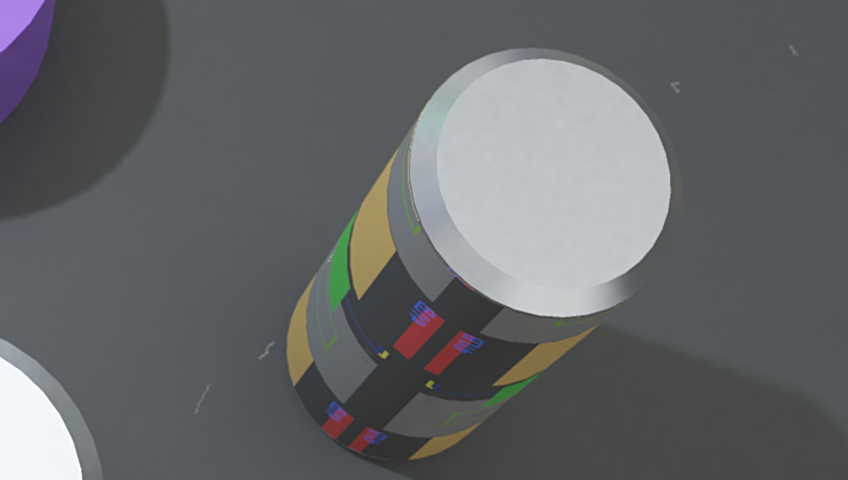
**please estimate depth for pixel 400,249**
around 368 millimetres

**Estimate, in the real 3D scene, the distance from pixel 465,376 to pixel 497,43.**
around 146 millimetres

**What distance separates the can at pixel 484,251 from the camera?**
around 351 millimetres

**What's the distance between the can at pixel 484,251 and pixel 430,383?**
around 62 millimetres

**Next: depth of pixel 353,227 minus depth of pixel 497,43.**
around -110 millimetres

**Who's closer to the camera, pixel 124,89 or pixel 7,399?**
pixel 7,399

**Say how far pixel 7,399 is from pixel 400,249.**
around 79 millimetres

